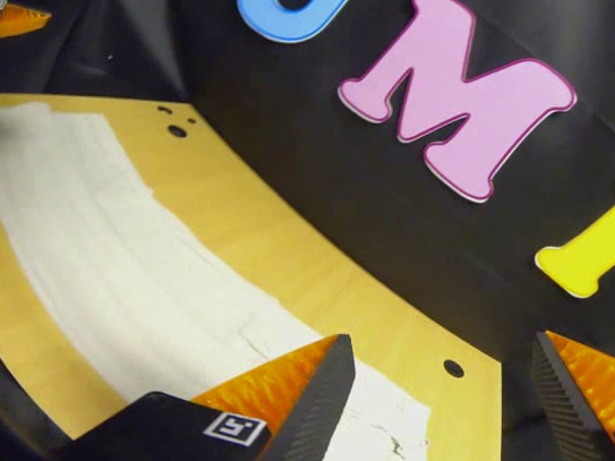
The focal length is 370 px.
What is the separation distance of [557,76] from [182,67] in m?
1.03

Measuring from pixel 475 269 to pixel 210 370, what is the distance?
56.1cm

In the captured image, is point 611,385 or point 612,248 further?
point 612,248

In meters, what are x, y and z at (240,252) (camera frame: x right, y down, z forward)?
(-0.133, 0.049, 0.709)

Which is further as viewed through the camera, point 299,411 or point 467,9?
point 467,9

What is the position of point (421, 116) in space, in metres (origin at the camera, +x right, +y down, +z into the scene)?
(0.209, -0.246, 0.633)

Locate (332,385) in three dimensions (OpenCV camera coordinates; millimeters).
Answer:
(4, 64, 123)

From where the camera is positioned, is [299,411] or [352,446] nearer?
[299,411]

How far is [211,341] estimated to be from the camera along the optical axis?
490mm

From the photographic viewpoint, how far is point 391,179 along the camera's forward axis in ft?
2.40

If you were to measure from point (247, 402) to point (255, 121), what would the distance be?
35.00 inches

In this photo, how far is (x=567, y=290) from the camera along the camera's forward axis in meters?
0.59

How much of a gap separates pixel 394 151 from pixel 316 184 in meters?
0.23

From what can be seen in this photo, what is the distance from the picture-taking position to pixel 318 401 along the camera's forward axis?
107mm

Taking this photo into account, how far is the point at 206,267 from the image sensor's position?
0.62 meters

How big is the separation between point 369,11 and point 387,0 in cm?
4.7

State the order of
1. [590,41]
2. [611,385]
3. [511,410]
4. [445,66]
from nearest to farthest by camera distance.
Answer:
[611,385] < [590,41] < [445,66] < [511,410]

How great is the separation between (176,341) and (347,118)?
1.920 feet

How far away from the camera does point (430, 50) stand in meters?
0.57

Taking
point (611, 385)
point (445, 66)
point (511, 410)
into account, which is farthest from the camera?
point (511, 410)

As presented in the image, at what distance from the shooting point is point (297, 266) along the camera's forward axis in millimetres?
766

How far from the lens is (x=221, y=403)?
0.337 feet

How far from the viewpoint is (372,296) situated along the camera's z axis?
2.649 feet
